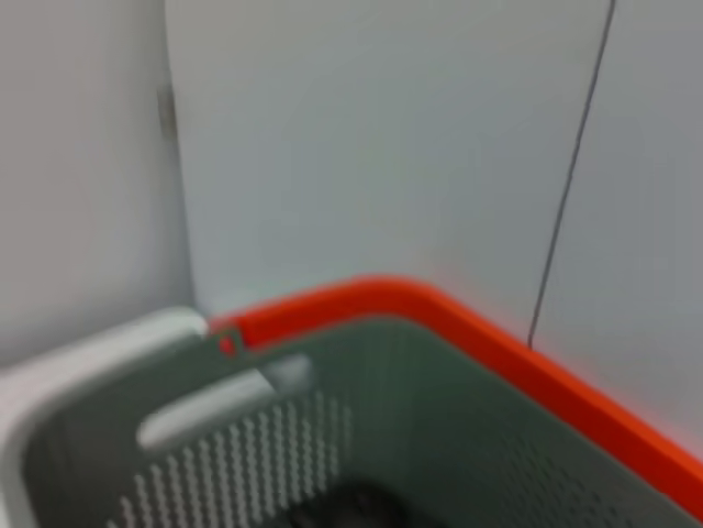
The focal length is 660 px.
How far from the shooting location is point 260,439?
430 mm

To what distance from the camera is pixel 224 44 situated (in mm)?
546

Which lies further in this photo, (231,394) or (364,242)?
(231,394)

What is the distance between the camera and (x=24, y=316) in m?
0.631

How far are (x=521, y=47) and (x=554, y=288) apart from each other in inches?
4.95

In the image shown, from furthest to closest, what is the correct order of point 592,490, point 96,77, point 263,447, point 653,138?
point 96,77
point 263,447
point 592,490
point 653,138

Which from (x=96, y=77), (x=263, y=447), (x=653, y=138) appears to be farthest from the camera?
(x=96, y=77)

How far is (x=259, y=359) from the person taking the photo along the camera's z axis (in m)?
0.397

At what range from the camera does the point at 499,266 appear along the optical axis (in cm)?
38.4

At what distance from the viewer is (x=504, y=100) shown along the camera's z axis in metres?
0.344

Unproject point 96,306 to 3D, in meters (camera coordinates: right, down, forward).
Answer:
(-0.263, 0.039, 0.674)

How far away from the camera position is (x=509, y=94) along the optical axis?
0.341m

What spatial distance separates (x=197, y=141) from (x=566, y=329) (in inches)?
15.64

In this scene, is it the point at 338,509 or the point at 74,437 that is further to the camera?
the point at 338,509

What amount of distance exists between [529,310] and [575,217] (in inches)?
2.56

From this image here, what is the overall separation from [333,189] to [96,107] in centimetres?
24.1

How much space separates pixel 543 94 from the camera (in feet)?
1.070

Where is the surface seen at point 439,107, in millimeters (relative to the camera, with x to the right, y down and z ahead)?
(47, -91, 380)

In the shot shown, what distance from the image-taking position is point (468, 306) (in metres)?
0.411

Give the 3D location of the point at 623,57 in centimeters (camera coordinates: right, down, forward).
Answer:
(11.5, -9.1, 29.2)

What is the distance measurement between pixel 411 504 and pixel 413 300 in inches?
6.84

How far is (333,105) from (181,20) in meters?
0.193
